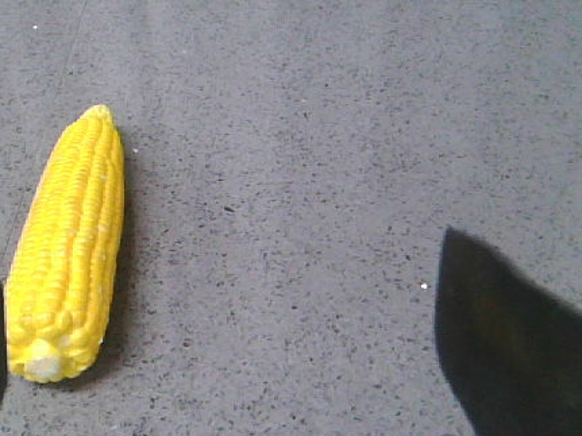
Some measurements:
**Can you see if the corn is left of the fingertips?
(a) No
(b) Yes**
b

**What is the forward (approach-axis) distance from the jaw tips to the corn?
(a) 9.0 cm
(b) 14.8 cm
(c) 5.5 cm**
b

